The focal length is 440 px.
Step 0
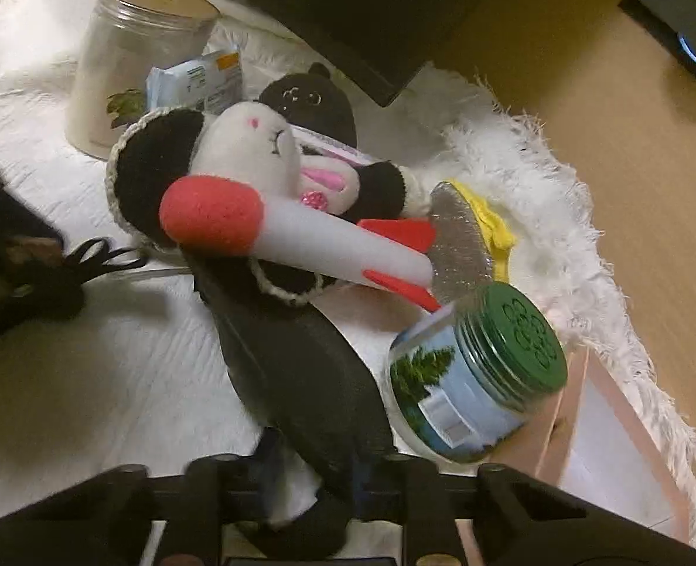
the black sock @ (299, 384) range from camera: 0.171 m
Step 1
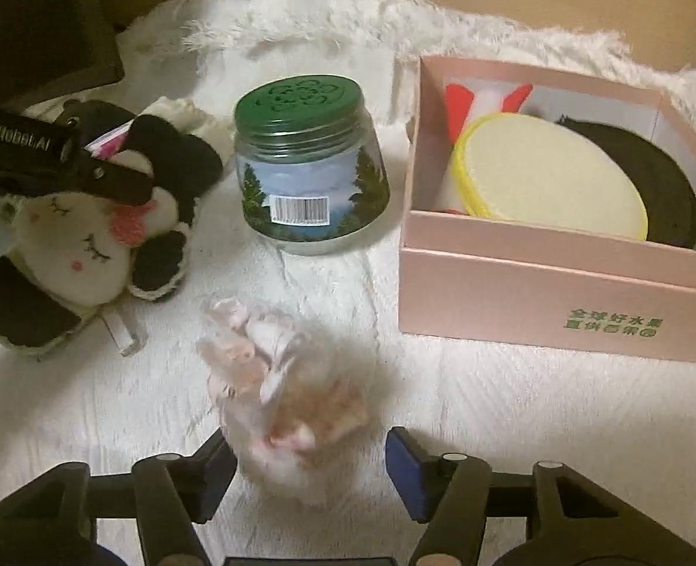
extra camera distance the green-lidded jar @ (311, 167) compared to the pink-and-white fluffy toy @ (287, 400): 0.073 m
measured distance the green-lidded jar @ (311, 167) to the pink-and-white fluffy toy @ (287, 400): 0.112 m
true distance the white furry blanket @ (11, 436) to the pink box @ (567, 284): 0.252 m
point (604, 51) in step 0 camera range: 0.307 m
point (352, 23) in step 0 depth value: 0.301 m
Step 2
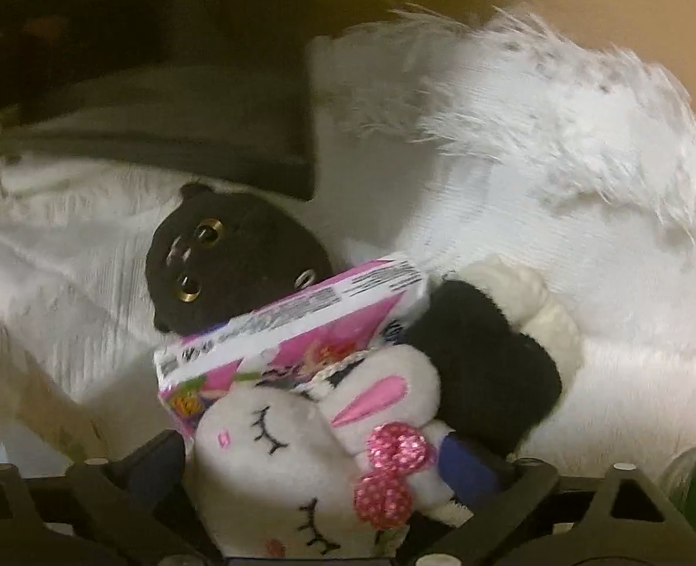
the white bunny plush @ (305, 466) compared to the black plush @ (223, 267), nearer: The white bunny plush
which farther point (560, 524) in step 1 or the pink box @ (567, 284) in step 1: The pink box @ (567, 284) in step 1
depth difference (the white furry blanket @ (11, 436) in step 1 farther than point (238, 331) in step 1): 0.021 m
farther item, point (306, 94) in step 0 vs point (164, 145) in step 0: Point (306, 94) in step 0
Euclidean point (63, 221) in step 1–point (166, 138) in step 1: 0.103 m
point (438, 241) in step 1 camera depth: 0.151 m
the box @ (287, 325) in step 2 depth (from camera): 0.143 m
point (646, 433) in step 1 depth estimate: 0.138 m
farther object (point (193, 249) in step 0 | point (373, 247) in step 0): Point (373, 247) in step 0
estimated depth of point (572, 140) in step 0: 0.341 m
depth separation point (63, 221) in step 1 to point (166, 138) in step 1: 0.077 m
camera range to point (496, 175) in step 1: 0.193 m
